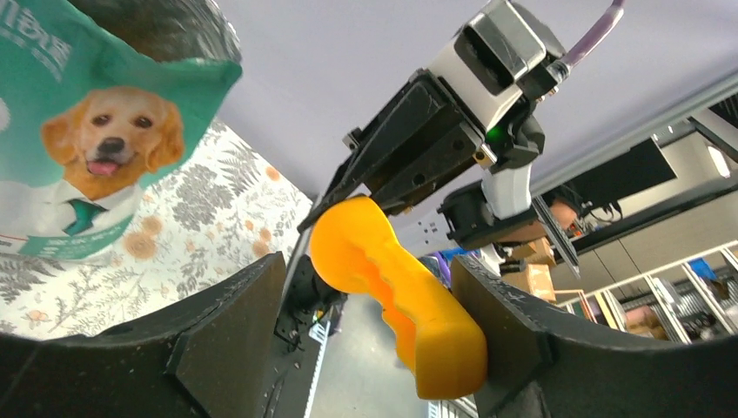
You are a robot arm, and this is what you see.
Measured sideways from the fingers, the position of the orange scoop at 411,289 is 1.6 cm to the right.
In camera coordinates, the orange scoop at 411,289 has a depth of 12.5 cm.
